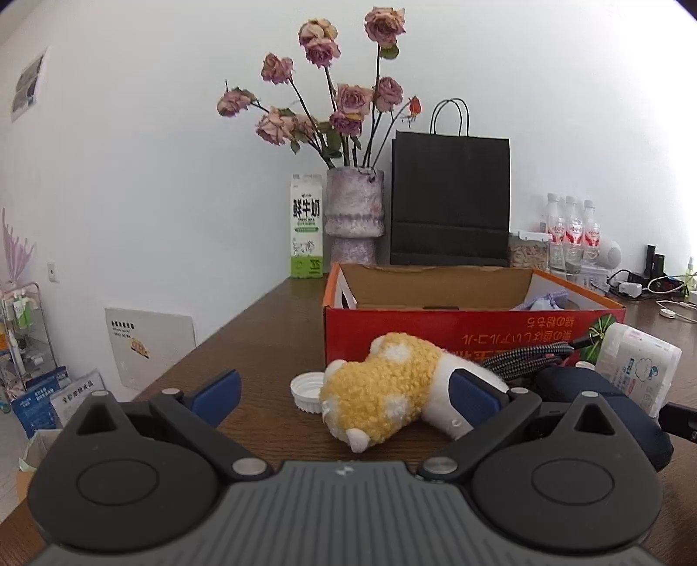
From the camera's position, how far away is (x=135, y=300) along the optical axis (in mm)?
944

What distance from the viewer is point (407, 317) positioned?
268 mm

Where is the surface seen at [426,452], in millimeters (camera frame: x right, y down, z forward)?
(54, 108, 196)

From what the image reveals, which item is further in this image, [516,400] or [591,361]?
[591,361]

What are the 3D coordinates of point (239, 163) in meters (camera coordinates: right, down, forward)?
(-0.285, -0.342, 0.793)

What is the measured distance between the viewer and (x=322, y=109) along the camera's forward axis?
732 millimetres

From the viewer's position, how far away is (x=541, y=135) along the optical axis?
0.67m

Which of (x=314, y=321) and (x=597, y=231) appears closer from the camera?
(x=314, y=321)

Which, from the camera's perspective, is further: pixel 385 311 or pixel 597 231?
pixel 597 231

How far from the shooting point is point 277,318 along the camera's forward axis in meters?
0.46

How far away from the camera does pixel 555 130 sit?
654 millimetres

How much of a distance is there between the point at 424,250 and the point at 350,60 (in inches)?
20.95

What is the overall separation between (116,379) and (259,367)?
1158mm

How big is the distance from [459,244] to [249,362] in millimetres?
507

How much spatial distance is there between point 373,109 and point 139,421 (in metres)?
0.64

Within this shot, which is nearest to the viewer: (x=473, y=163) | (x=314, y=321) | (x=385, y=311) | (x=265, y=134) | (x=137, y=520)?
(x=137, y=520)

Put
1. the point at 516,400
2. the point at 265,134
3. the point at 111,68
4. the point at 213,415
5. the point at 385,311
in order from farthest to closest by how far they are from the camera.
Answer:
the point at 111,68, the point at 265,134, the point at 385,311, the point at 213,415, the point at 516,400

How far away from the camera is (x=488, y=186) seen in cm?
62.0

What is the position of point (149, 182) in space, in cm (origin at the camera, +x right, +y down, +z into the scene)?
(-61.0, -33.8, 83.8)

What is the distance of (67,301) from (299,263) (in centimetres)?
112.1

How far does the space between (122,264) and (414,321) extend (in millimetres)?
1053

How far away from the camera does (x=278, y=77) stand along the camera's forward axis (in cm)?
54.4

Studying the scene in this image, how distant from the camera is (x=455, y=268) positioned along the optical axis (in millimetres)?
487
